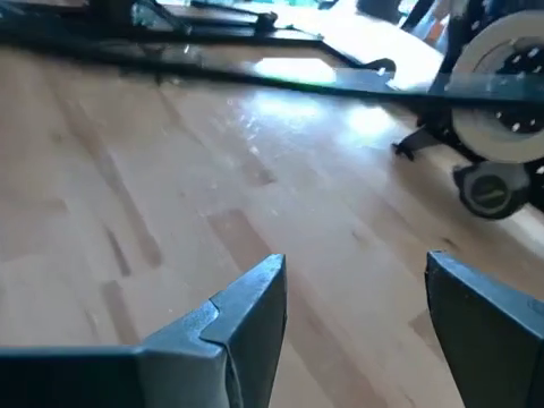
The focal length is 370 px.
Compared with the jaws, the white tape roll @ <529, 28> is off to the right.
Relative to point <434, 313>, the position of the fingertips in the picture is higher.
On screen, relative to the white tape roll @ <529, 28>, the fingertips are lower.
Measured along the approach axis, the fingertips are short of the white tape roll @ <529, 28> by 8.3 inches.
